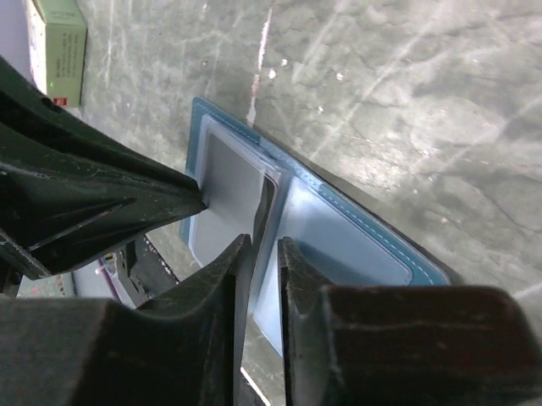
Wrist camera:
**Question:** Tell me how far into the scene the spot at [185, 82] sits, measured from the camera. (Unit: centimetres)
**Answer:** roughly 19.7 cm

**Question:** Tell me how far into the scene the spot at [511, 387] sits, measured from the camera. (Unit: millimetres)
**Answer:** roughly 29 mm

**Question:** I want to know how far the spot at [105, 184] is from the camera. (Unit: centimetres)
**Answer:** roughly 14.3 cm

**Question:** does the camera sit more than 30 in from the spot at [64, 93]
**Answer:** no

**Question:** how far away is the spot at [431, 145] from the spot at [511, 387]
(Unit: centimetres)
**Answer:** roughly 8.5 cm

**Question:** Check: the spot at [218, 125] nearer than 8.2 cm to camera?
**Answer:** no

